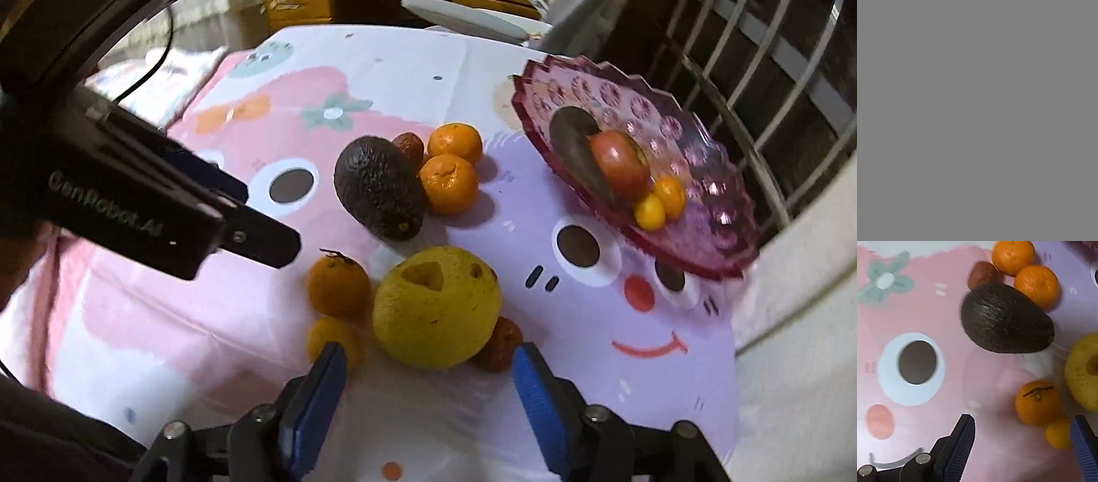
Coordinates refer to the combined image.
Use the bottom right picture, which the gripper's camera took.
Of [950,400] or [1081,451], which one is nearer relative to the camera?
[1081,451]

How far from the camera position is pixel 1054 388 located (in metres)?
0.159

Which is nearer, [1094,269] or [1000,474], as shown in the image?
[1000,474]

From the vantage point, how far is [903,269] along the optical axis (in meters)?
0.207

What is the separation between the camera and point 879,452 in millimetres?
174

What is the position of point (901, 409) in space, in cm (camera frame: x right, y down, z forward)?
(-7.3, 4.3, 18.2)

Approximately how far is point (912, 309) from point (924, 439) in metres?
0.126

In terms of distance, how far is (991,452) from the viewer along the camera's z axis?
0.177 meters

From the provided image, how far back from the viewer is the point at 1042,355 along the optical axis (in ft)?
0.634

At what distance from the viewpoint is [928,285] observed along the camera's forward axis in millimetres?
204

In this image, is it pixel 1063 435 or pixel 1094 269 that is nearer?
pixel 1063 435

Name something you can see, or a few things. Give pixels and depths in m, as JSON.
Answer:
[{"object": "small orange", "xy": [1059, 433], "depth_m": 0.157}, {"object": "larger orange", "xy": [1037, 403], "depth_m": 0.153}]

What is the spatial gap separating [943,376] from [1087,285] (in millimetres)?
193

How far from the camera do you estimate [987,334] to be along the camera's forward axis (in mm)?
149

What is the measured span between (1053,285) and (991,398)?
0.390 ft

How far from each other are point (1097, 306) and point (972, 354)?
15.4cm

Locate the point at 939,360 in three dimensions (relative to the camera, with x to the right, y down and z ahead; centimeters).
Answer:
(-3.6, -0.1, 19.1)

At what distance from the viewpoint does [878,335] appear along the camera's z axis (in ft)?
0.635
